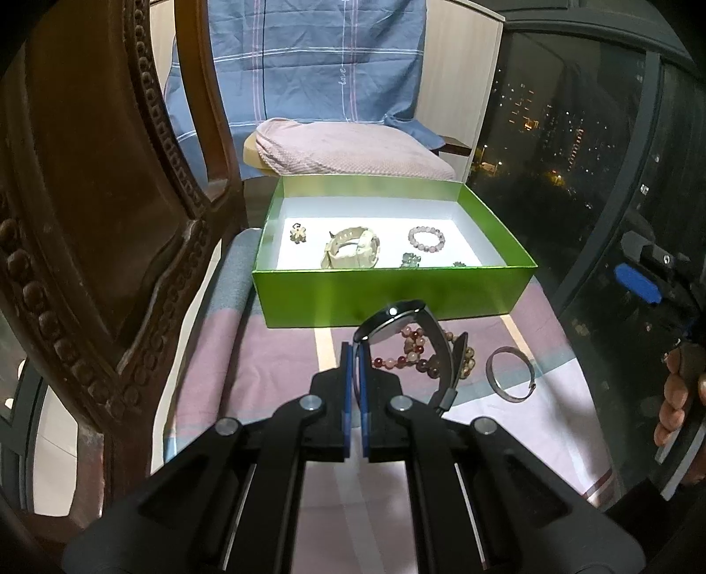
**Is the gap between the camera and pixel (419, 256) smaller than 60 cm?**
Yes.

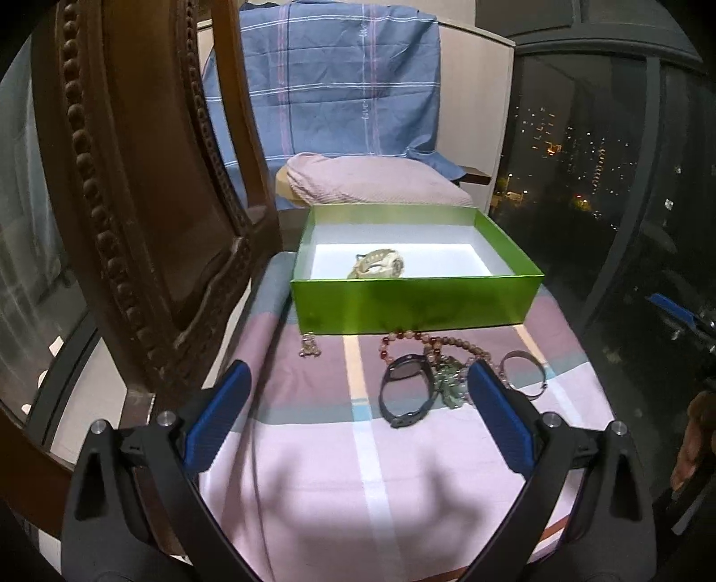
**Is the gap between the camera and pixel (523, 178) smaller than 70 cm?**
No.

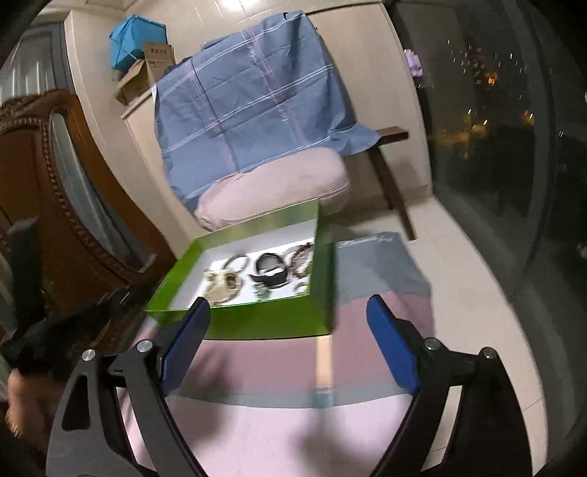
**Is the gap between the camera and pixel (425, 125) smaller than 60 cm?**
No.

